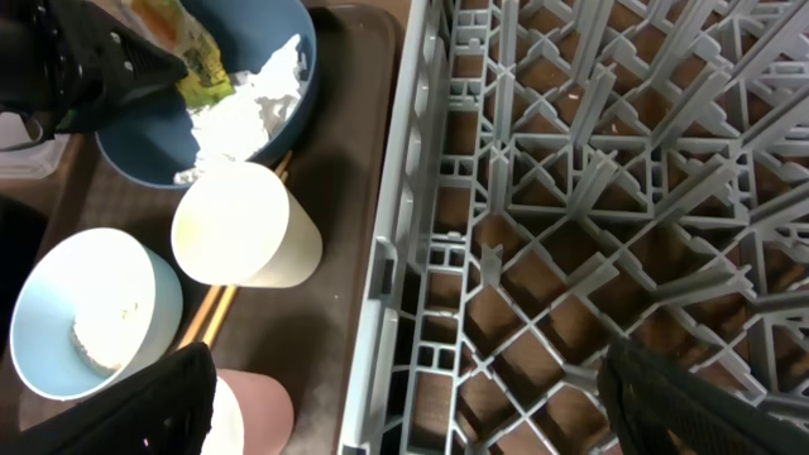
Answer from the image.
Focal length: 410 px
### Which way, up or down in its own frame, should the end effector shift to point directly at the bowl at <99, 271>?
You'd move down.

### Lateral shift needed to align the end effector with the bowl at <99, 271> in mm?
239mm left, more or less.

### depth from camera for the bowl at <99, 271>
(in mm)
It's roughly 320mm from the lens.

